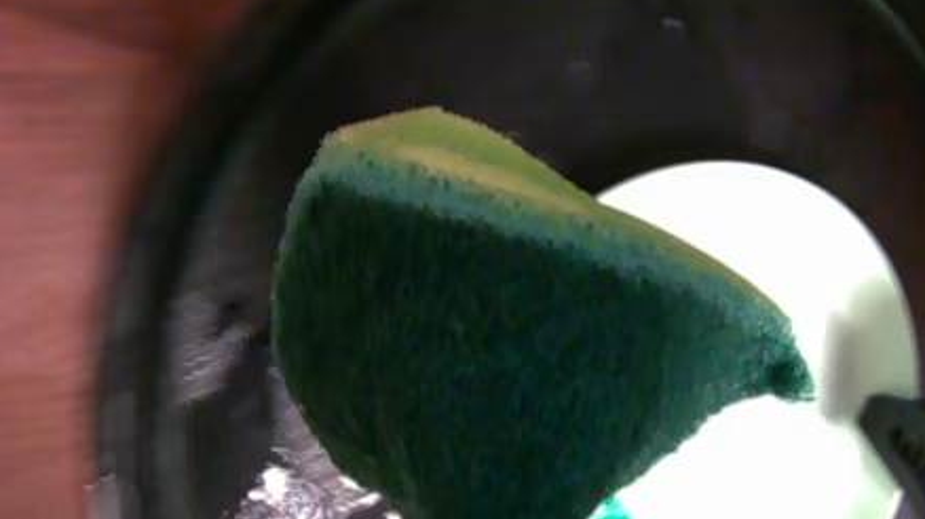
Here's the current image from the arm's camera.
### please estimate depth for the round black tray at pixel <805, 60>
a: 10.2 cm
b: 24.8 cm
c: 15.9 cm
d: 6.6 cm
b: 24.8 cm

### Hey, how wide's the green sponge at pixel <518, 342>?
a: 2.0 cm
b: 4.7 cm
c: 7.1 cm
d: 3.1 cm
b: 4.7 cm

